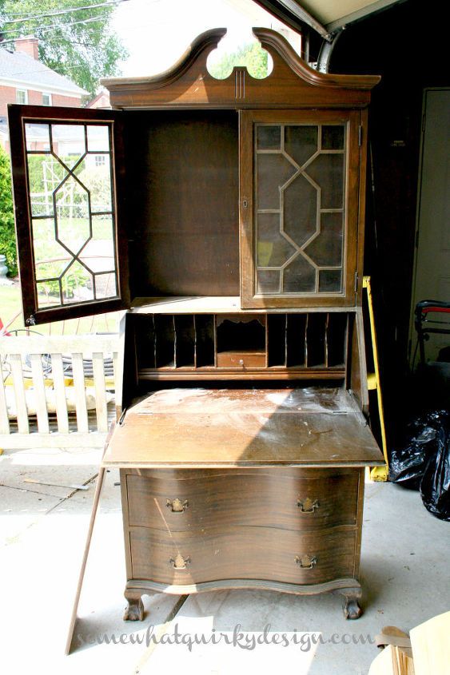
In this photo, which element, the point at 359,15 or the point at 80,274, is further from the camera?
the point at 359,15

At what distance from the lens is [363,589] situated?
2.32 metres

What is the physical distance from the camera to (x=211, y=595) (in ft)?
7.54

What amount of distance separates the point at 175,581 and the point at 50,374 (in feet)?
7.20

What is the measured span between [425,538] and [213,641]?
3.80 feet

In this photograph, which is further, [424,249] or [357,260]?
[424,249]

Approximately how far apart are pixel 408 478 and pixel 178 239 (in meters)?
1.75

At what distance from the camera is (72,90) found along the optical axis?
39.5 feet

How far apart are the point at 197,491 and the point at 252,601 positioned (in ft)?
1.90

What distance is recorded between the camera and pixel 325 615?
2.16 m

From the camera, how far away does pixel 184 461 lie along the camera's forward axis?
186cm

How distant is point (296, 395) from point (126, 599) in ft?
3.38

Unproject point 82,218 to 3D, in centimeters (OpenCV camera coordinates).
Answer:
(-54, -45, 214)

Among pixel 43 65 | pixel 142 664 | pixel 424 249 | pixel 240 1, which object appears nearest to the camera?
pixel 142 664

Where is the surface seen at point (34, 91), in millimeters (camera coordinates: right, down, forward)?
(-3814, -4935, 11398)

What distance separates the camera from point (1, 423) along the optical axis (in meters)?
3.28

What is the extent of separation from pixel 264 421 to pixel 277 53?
4.36 ft

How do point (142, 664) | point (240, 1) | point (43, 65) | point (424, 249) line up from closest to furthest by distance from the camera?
point (142, 664) → point (240, 1) → point (424, 249) → point (43, 65)

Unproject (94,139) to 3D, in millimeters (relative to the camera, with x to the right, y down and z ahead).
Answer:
(-478, -727, 2084)

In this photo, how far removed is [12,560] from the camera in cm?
250

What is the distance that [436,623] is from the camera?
97cm

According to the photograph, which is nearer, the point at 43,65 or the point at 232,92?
the point at 232,92

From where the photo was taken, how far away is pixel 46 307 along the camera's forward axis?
2.08 meters
